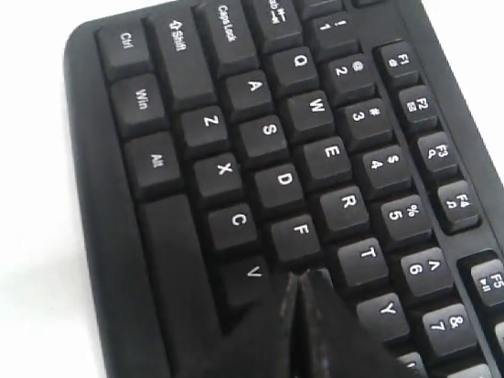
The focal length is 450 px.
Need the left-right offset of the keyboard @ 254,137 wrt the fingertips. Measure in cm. left by 1.4 centimetres
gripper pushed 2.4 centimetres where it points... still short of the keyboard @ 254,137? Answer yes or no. yes
